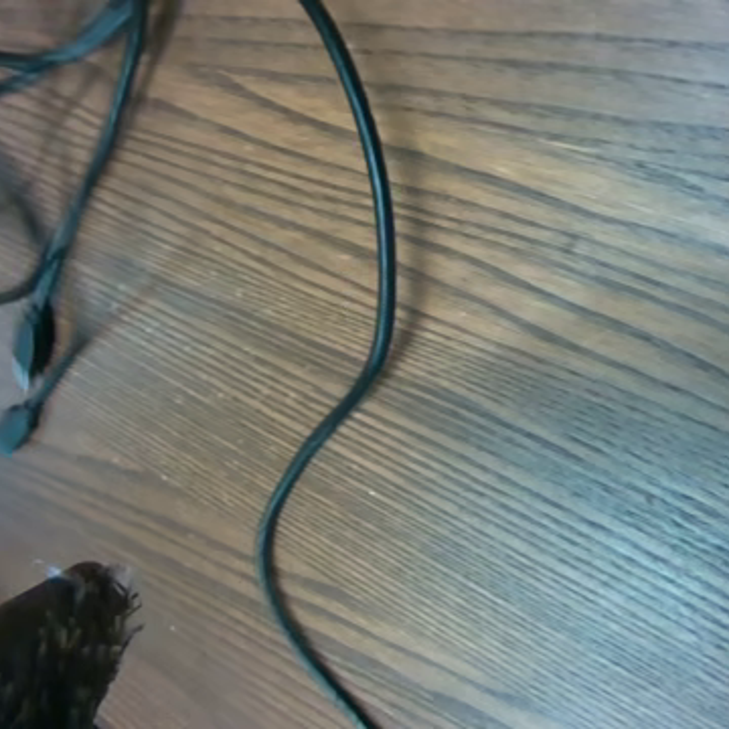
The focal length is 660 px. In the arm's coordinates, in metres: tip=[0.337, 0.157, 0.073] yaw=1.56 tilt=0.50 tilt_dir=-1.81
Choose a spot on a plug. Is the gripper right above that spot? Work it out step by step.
Plug: at (35, 333)
Spot straight below the gripper: (618, 410)
Offset right in the picture ≈ -0.259 m
Offset up in the picture ≈ -0.016 m, ignoring height (the point only appears above the landing spot because of the viewpoint)
Picture right, in the arm's axes = (cos(yaw), sin(yaw)) = (cos(1.56), sin(1.56)) = (0.011, 1.000)
Picture up, in the arm's axes = (-sin(yaw), cos(yaw)) = (-1.000, 0.011)
Move = offset right · picture right + offset up · picture up = -0.259 · (0.011, 1.000) + (-0.016) · (-1.000, 0.011) = (0.013, -0.259) m
Goal = tip + move = (0.337, 0.157) + (0.013, -0.259) = (0.350, -0.102) m
Length of the move = √(0.013² + (-0.259)²) = 0.259 m
Lined up (within 0.02 m)? 0.259 ≥ 0.02, so no
